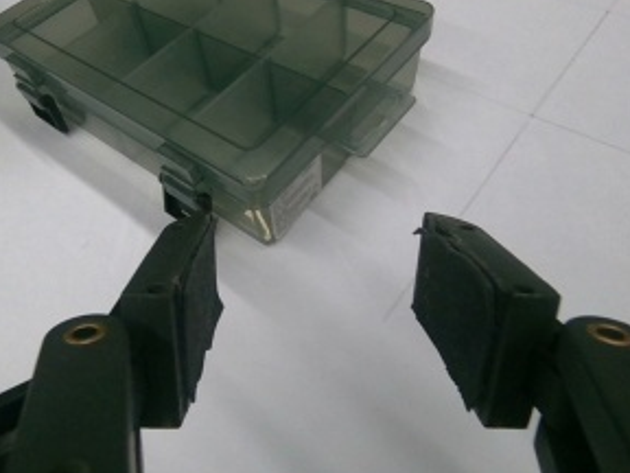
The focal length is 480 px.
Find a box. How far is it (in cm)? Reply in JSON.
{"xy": [307, 53], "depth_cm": 23.9}
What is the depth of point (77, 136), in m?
0.27
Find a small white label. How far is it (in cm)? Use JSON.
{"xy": [300, 191], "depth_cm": 20.5}
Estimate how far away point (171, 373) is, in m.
0.07
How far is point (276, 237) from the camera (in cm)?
20.9
